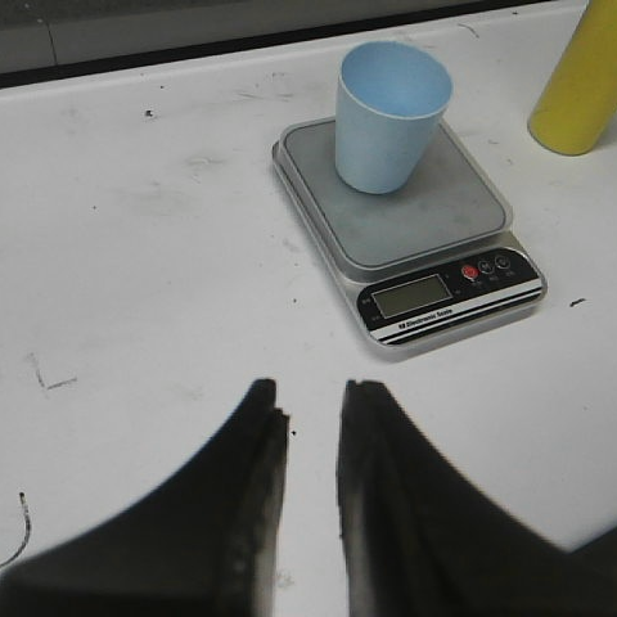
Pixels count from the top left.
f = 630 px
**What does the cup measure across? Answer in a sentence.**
The physical width of the cup comes out to 6.7cm.

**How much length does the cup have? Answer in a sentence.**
The length of the cup is about 10.0cm.

